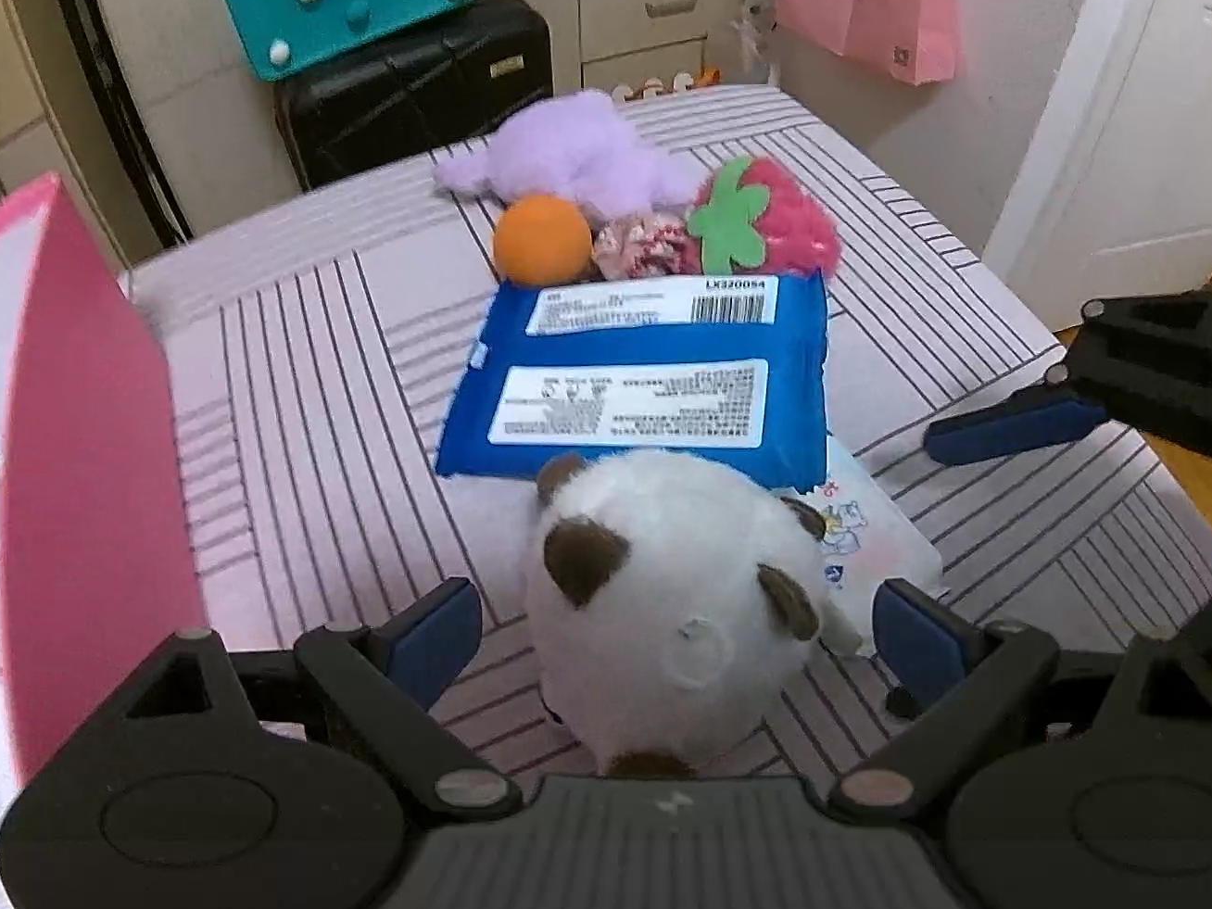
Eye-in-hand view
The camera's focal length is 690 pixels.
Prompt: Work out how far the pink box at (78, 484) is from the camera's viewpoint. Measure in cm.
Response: Roughly 13.2 centimeters from the viewpoint.

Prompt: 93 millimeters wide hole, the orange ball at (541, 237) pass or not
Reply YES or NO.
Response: YES

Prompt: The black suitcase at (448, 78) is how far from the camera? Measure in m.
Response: Roughly 0.728 meters from the viewpoint.

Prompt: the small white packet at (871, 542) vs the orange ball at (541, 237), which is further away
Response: It's the orange ball.

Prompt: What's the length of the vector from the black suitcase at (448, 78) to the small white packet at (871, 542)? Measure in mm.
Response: I'd say 767 millimeters.

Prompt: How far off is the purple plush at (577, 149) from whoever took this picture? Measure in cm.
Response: The depth is 28.9 centimeters.

